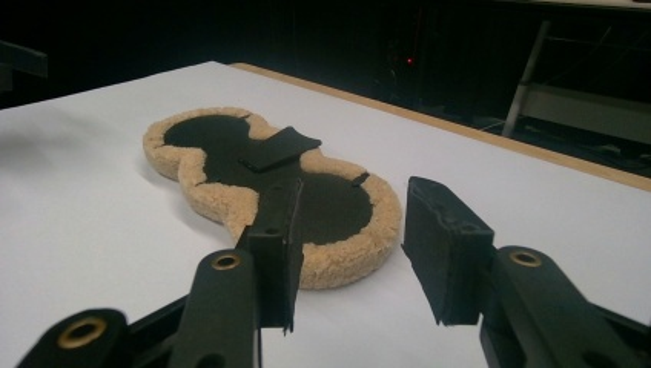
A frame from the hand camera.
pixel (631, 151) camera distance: 1705 millimeters.
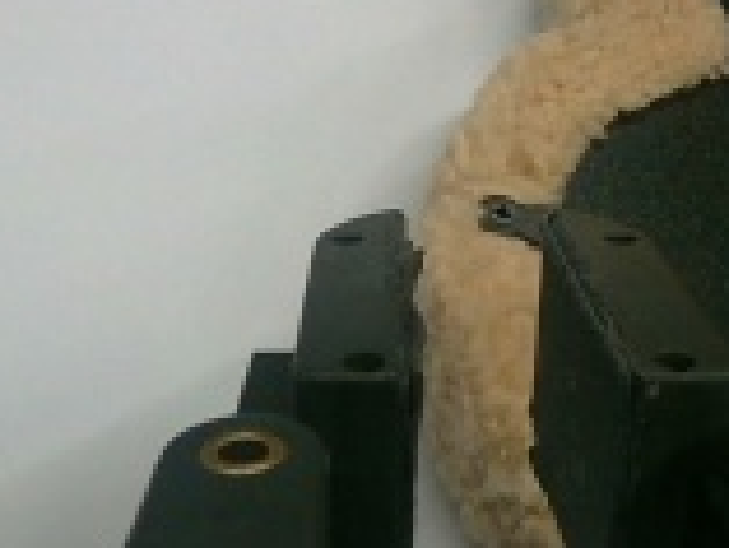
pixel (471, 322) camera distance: 133 millimeters.
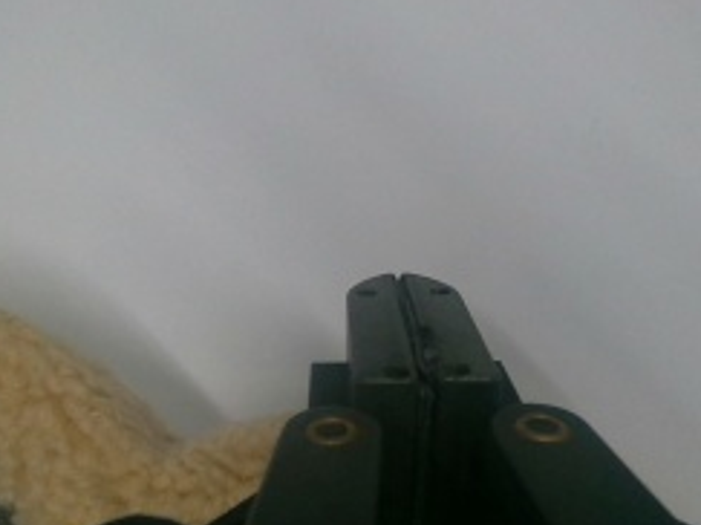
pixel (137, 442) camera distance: 88 millimeters.
